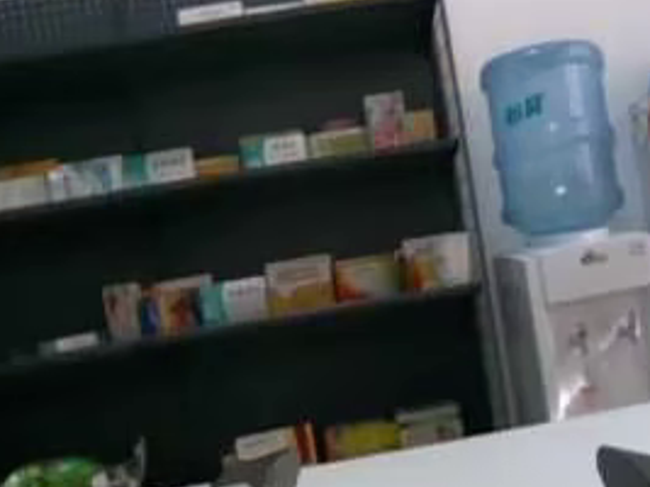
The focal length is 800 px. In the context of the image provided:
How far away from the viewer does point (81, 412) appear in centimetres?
197.0

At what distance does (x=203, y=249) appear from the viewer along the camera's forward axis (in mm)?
1978

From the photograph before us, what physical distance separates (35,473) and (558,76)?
1.38 m

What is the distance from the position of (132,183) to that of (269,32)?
0.44 metres

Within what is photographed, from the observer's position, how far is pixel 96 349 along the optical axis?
1749 mm

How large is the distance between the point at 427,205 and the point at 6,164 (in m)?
1.00

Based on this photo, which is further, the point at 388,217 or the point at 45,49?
the point at 388,217

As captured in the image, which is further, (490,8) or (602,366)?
(490,8)

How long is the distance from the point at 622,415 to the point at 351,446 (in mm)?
1273

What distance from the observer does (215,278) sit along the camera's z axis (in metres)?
1.98

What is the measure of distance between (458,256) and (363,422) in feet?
1.64

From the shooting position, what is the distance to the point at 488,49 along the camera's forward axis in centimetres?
194.4

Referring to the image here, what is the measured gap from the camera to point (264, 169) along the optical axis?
5.691 feet

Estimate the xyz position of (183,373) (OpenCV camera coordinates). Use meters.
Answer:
(-0.332, 0.312, 1.957)

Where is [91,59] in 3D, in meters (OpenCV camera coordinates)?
(-0.486, -0.386, 1.771)

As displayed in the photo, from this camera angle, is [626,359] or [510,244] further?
[510,244]

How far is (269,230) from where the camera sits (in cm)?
197.0

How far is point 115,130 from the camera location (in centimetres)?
196.2

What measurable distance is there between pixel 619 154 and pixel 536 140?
334mm

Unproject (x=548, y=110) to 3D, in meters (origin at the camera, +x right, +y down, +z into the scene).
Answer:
(0.464, -0.274, 1.620)

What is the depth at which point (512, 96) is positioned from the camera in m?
1.64
